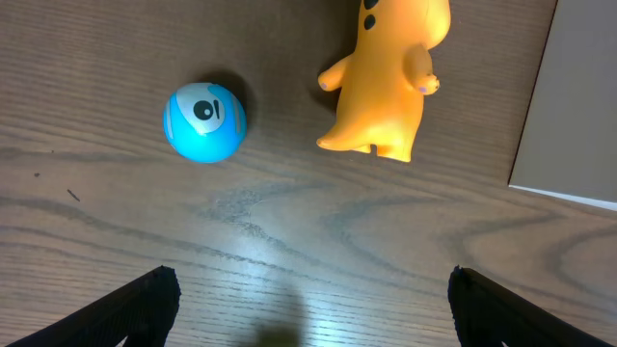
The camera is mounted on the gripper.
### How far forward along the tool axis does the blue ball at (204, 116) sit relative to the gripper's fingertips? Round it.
13 cm.

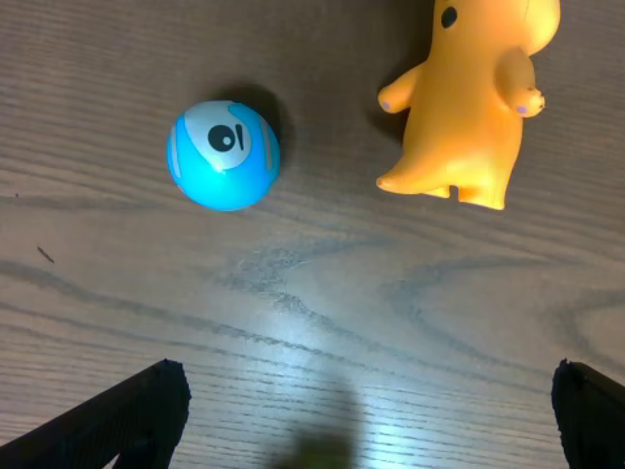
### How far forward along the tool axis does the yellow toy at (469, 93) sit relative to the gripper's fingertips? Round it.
15 cm.

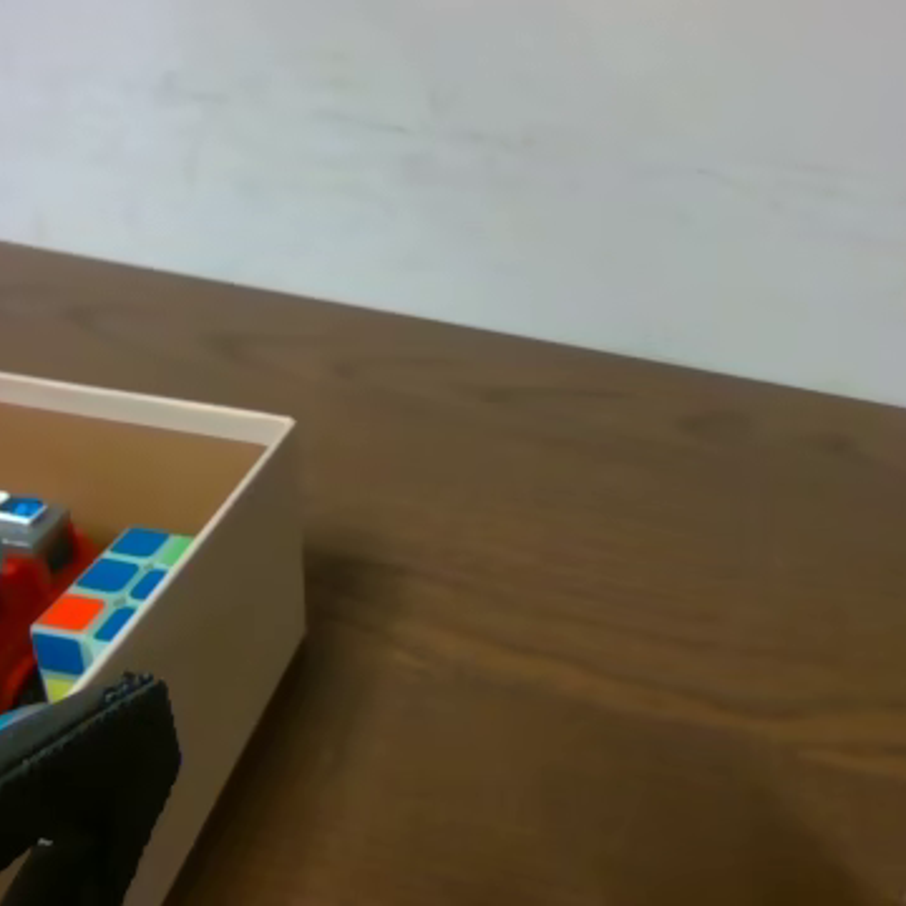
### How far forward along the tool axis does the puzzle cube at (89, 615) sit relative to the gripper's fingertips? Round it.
14 cm.

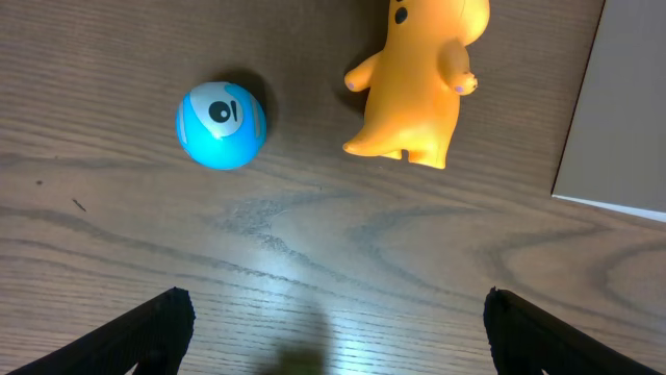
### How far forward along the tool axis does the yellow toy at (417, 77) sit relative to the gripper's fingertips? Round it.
14 cm.

